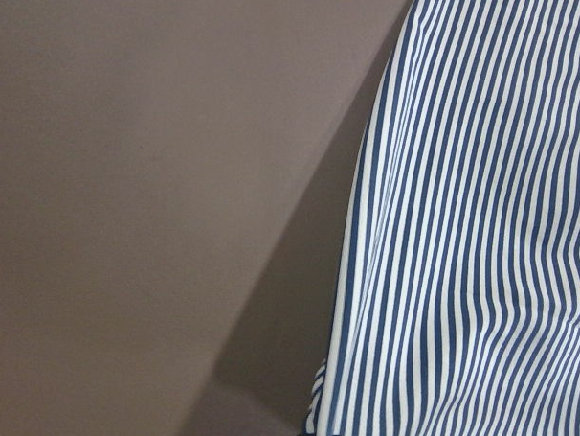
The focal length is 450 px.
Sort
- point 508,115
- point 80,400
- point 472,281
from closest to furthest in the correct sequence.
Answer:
point 80,400
point 472,281
point 508,115

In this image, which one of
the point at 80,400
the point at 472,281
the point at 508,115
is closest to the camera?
the point at 80,400

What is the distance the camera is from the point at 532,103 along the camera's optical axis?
25.6 cm

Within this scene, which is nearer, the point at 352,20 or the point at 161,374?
the point at 161,374

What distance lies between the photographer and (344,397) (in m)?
0.204

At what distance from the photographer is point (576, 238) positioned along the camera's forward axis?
24.5 cm

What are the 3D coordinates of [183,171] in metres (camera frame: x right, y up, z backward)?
(-0.054, 0.024, -0.227)

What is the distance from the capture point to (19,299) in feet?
0.680

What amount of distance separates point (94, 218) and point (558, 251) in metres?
0.243

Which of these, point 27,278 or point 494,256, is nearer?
point 27,278

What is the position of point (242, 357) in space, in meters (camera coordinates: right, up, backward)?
(-0.023, -0.069, -0.218)

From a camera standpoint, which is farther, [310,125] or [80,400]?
[310,125]

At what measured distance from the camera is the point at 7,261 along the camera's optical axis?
0.209m

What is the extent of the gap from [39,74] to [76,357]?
0.141 m

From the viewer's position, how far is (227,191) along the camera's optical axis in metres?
0.229

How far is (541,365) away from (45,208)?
26.0 cm

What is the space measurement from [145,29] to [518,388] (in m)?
0.267

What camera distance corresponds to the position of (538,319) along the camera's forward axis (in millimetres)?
228

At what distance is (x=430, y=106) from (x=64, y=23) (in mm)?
198

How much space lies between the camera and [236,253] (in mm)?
225

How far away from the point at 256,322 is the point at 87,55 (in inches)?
6.36

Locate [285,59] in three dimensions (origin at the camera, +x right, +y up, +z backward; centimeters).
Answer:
(-0.2, 8.6, -24.4)

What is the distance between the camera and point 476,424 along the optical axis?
216 mm
